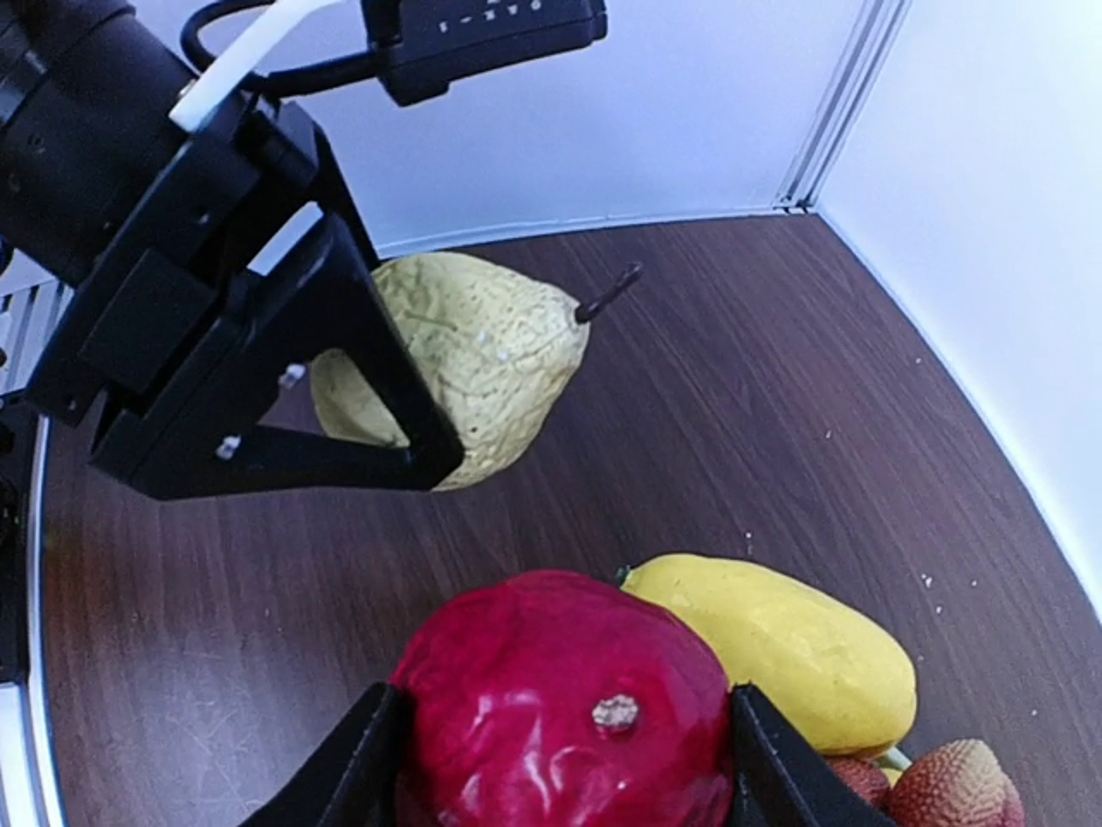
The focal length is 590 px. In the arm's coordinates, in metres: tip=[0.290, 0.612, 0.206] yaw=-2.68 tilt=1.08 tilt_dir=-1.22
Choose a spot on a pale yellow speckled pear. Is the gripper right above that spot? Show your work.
Pale yellow speckled pear: pixel (495, 336)
Where the gripper would land: (568, 722)
Gap right in the image: about -0.017 m
Gap up in the image: about 0.089 m
Image right, in the arm's axes = (cos(yaw), sin(yaw)) = (cos(-2.68), sin(-2.68)) = (-0.895, -0.445)
Image up, in the arm's axes = (-sin(yaw), cos(yaw)) = (0.445, -0.895)
Move = gap right * image right + gap up * image up = -0.017 * (-0.895, -0.445) + 0.089 * (0.445, -0.895) = (0.055, -0.072) m
New position = tip + move = (0.290, 0.612) + (0.055, -0.072) = (0.345, 0.540) m
Distance to move = sqrt(0.055^2 + (-0.072)^2) = 0.091 m
Lined up (within 0.02 m)? 0.091 >= 0.02, so no
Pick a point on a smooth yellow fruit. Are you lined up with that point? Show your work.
Smooth yellow fruit: pixel (832, 671)
Where the gripper would land: (568, 722)
Gap right in the image: about 0.090 m
Gap up in the image: about 0.015 m
Image right, in the arm's axes = (cos(yaw), sin(yaw)) = (cos(-2.68), sin(-2.68)) = (-0.895, -0.445)
Image up, in the arm's axes = (-sin(yaw), cos(yaw)) = (0.445, -0.895)
Move = gap right * image right + gap up * image up = 0.090 * (-0.895, -0.445) + 0.015 * (0.445, -0.895) = (-0.074, -0.053) m
New position = tip + move = (0.290, 0.612) + (-0.074, -0.053) = (0.216, 0.559) m
Distance to move = sqrt((-0.074)^2 + (-0.053)^2) = 0.091 m
Lined up (within 0.02 m)? 0.091 >= 0.02, so no
